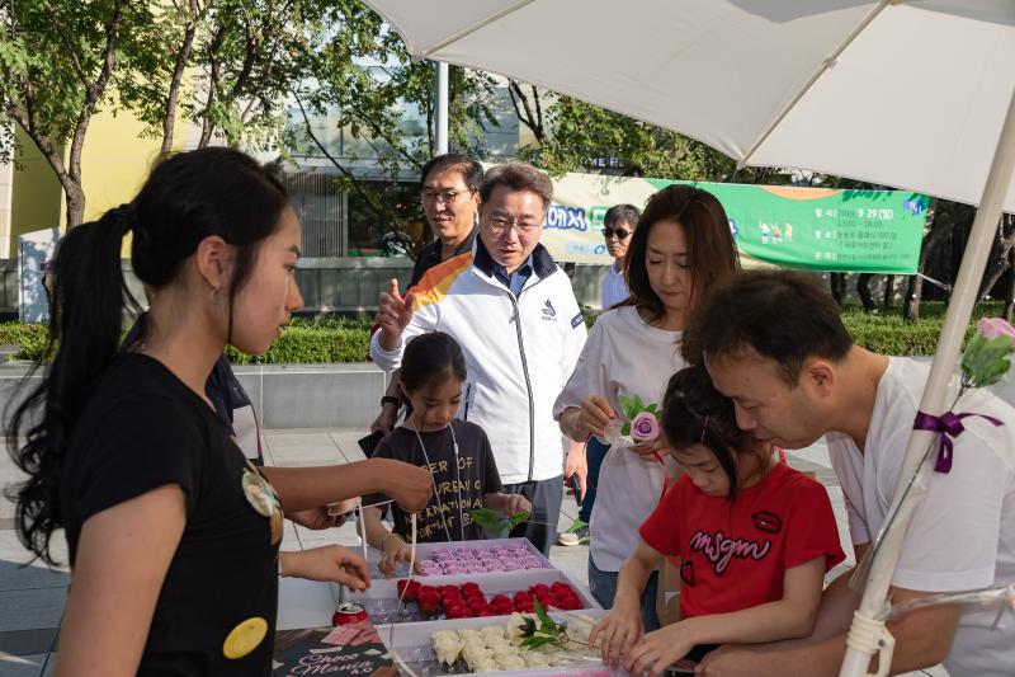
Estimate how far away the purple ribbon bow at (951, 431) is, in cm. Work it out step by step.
Endpoints: (913, 424), (1004, 424)
Real span ~ 12.6 cm
Span in pixels = 1004 - 913 = 91 px
Focal length ~ 1010 px
Depth = focal length * real span / span in pixels = 1010 * 12.6 / 91 = 139.8 cm
